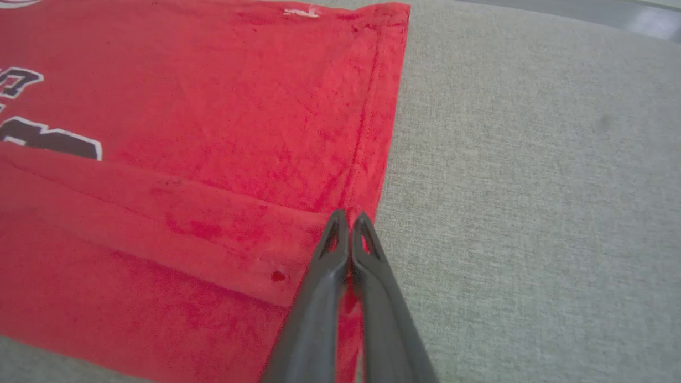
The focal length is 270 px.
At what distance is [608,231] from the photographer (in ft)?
0.417

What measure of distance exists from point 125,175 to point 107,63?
94mm

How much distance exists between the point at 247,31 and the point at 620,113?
246 millimetres

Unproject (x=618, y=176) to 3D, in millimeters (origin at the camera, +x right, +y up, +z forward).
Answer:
(148, 8, 141)

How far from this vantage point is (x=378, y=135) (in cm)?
14.6

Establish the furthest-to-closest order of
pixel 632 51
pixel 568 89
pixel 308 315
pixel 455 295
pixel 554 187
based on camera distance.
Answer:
pixel 632 51 → pixel 568 89 → pixel 554 187 → pixel 455 295 → pixel 308 315

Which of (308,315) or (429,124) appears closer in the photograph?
(308,315)

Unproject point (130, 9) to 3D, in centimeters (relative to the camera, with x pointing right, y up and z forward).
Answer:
(-15.7, 13.6, 19.5)

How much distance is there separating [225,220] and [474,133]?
0.447ft

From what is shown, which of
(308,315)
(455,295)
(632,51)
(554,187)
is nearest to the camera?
(308,315)

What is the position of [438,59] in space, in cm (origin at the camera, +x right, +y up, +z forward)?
(6.5, 8.7, 18.0)

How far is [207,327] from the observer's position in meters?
0.107

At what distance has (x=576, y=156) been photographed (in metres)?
0.146

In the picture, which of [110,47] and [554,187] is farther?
[110,47]

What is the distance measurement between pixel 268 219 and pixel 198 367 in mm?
62

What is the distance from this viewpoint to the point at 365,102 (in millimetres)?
155

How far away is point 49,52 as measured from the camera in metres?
0.173

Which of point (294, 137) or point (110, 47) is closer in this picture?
point (294, 137)

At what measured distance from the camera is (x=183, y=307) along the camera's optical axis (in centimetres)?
11.0

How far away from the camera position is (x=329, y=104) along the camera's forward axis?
0.156 metres

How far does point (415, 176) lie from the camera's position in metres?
0.138

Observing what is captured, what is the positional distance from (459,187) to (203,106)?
14.5 centimetres

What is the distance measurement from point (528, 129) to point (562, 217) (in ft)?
0.175
